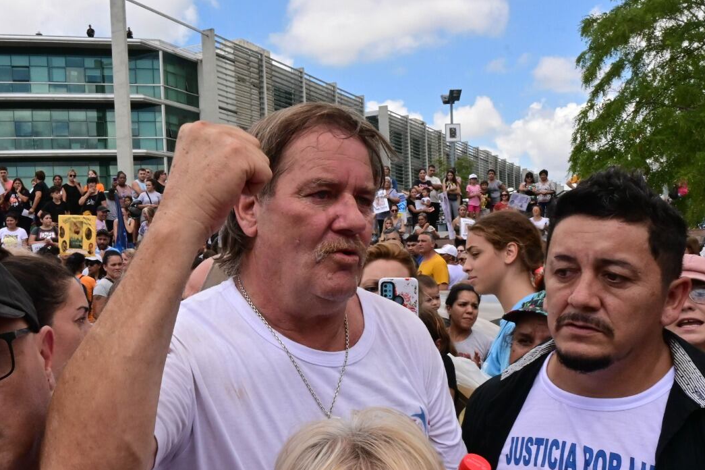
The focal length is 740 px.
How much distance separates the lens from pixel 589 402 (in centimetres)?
210

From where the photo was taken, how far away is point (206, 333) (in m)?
1.88

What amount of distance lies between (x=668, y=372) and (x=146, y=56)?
55994 mm

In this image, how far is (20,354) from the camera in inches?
55.3

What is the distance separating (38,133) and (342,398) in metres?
59.0

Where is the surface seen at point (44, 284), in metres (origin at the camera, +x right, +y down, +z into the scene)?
(-1.02, 0.16, 2.38)

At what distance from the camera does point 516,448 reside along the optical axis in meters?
2.14

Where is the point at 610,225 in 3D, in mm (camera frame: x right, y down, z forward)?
(696, -24, 2103)

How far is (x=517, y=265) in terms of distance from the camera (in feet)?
16.2

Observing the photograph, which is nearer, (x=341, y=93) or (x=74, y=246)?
(x=74, y=246)

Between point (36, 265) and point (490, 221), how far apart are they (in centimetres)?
317

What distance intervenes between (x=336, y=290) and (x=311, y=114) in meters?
0.49

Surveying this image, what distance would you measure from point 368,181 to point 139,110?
181 feet

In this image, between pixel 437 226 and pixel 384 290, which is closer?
pixel 384 290

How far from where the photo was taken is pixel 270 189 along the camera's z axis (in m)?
2.04

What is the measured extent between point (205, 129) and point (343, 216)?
58 cm

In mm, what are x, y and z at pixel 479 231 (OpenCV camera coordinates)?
(812, -15, 4925)

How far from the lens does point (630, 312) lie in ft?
6.74

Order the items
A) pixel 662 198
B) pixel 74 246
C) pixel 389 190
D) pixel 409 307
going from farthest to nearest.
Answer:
pixel 389 190, pixel 74 246, pixel 409 307, pixel 662 198

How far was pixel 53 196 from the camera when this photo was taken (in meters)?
19.9

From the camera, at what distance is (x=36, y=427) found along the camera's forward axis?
1.38 metres

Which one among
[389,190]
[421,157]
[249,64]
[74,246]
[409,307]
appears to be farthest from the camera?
[421,157]
